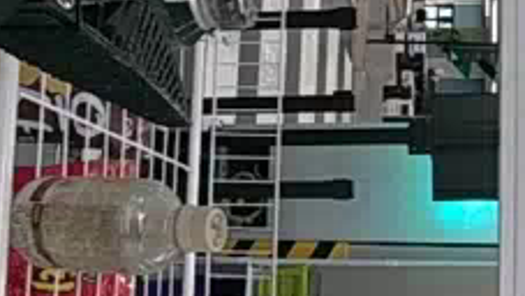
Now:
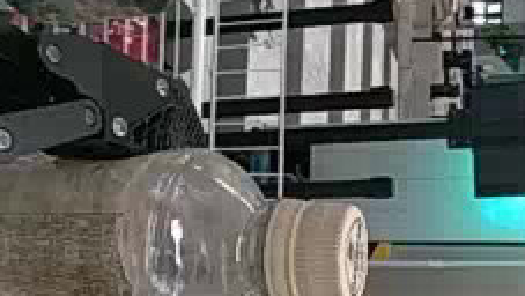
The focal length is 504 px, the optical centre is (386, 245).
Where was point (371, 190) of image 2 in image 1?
[333, 191]
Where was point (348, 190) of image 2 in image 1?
[311, 191]
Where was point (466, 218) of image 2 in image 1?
[421, 220]
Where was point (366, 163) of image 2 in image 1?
[329, 165]
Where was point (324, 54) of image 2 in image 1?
[280, 54]
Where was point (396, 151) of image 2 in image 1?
[359, 155]
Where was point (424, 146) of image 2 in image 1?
[386, 151]
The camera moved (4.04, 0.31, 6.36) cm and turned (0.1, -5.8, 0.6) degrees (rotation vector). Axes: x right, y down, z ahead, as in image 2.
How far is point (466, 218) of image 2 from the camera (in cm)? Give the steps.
Match in image 1: (421, 220)
Lens distortion: small
Corrected for the turn = (421, 220) rotated by (-0.1, 5.8, -0.6) degrees = (473, 220)
Shift in x = 473 - 466 = 7 px, too small to triangulate
Estimated depth: about 211.7 cm
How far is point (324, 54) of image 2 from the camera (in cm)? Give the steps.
Match in image 1: (280, 54)
Lens distortion: small
Corrected for the turn = (280, 54) rotated by (-0.1, 5.8, -0.6) degrees = (330, 59)
Shift in x = 330 - 324 = 6 px, too small to triangulate
Estimated depth: about 358.4 cm
